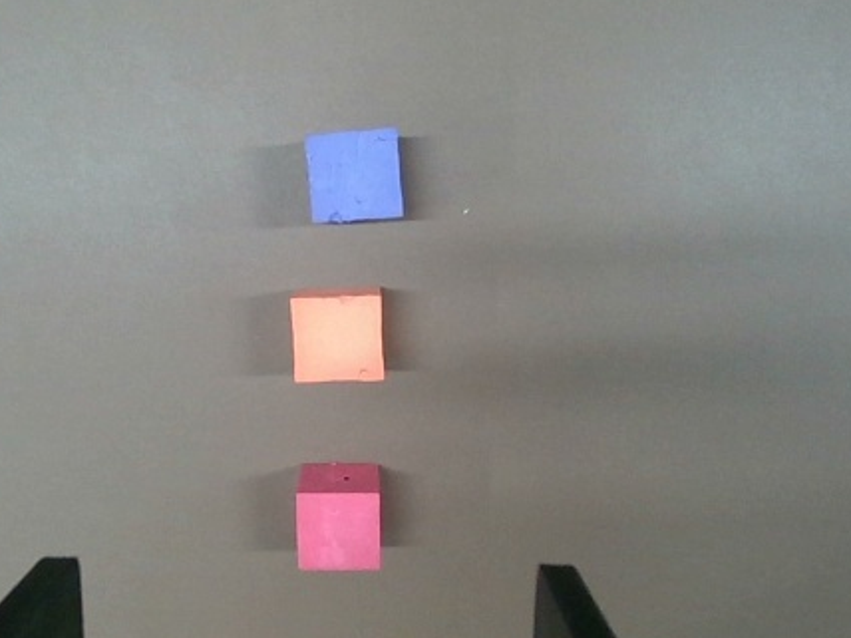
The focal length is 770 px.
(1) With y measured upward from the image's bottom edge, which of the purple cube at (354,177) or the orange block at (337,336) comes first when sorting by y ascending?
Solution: the orange block
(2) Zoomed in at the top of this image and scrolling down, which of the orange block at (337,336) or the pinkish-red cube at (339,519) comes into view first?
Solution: the orange block
